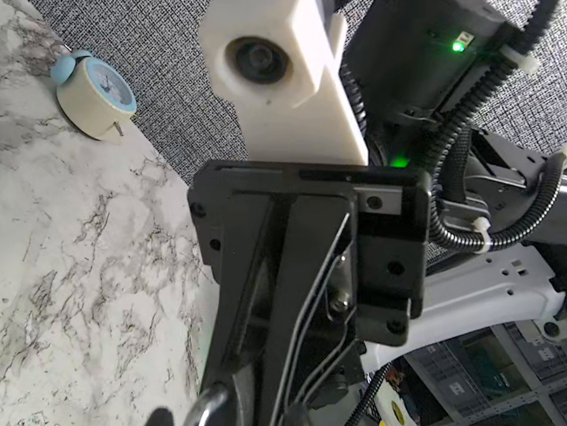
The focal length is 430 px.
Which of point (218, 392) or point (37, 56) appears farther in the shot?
point (37, 56)

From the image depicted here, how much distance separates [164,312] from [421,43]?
0.357 meters

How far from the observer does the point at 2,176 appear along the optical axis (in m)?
0.346

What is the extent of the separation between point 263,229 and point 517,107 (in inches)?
25.49

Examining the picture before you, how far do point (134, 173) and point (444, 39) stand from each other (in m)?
0.422

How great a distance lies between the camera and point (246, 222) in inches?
6.39

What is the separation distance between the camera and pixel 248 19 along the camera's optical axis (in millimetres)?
116

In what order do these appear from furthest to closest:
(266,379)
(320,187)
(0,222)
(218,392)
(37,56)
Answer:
(37,56) → (0,222) → (320,187) → (266,379) → (218,392)

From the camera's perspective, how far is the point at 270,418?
4.84 inches

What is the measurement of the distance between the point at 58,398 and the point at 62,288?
0.280ft

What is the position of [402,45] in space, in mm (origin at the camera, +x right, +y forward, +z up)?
(56, 211, 76)

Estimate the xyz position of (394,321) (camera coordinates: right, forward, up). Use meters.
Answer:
(0.044, 0.187, -0.041)

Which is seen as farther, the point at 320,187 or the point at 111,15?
the point at 111,15

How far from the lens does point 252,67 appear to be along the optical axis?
130 millimetres

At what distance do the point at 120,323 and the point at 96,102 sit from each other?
230 millimetres

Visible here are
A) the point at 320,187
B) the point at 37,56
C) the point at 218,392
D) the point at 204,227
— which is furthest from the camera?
the point at 37,56

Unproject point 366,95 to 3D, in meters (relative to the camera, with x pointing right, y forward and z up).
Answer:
(0.041, 0.223, 0.057)

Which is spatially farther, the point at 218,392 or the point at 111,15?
the point at 111,15

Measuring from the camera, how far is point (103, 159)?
48.5 cm

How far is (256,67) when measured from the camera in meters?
0.130

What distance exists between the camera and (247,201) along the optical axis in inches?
6.60

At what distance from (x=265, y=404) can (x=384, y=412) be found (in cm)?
73.6

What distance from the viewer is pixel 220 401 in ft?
0.321
